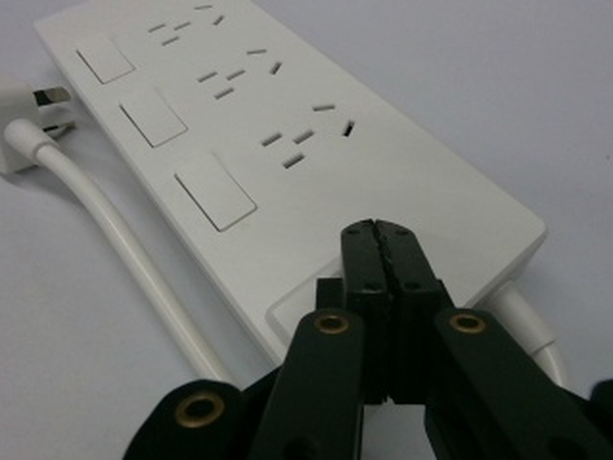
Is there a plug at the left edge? Yes, a white one.
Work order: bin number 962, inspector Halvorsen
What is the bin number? 962
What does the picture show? A black gripper is held over a white power strip with switches and sockets, with its cord and plug lying on a pale surface.
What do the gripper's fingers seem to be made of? Black plastic or metal
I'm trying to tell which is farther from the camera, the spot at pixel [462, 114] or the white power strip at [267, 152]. spot at pixel [462, 114]
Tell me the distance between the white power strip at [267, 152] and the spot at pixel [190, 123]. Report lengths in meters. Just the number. 0.032
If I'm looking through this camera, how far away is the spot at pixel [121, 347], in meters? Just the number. 0.134
